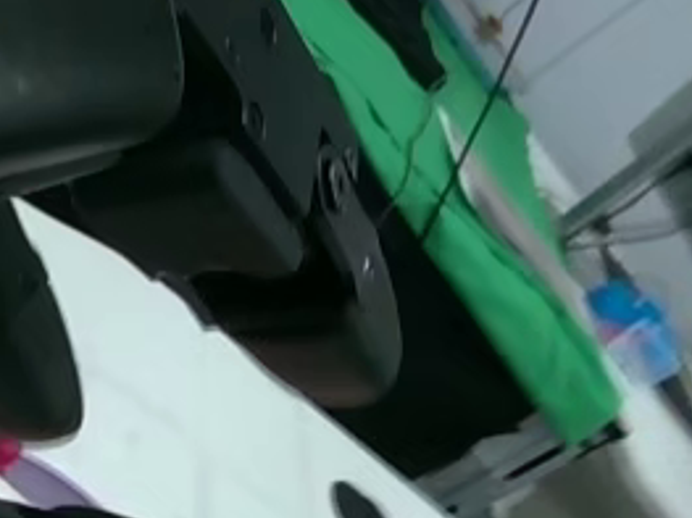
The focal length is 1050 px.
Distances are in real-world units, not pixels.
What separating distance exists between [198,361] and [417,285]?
0.410 metres

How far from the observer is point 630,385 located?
1.412 metres

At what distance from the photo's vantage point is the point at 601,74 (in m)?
2.064

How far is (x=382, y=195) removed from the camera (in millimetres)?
947

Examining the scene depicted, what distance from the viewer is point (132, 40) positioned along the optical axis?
0.088 meters

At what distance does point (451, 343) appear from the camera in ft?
3.313

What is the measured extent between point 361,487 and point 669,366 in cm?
96.9

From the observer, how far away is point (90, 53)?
0.271ft

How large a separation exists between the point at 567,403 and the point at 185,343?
54.9 cm

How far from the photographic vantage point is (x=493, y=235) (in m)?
1.032

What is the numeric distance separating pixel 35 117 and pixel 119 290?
517 millimetres

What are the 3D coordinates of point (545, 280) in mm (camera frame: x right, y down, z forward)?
(207, 25, 1142)

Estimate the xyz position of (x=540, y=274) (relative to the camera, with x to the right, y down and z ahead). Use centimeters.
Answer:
(20.1, 2.0, 113.9)

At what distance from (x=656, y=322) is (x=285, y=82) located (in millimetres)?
1460

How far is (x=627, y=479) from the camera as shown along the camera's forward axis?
116.5 cm

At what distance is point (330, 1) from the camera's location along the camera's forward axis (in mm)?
1028

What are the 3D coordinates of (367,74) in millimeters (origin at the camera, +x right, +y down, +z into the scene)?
(16, -164, 983)

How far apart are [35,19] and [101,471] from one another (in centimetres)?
41.1
